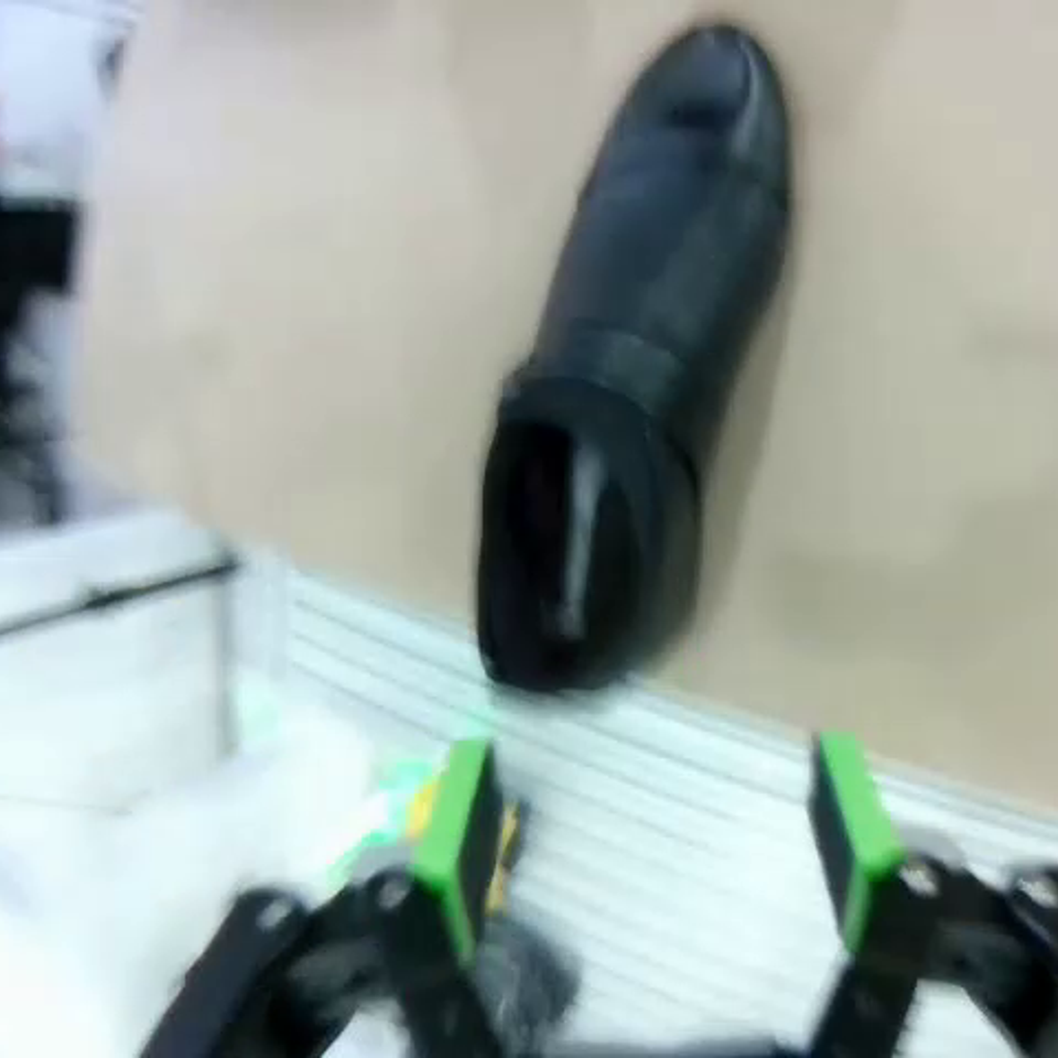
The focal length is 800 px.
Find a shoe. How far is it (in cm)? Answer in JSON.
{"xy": [611, 413], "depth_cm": 24.5}
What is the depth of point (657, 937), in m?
0.576
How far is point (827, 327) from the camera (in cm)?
29.7
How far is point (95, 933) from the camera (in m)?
0.378
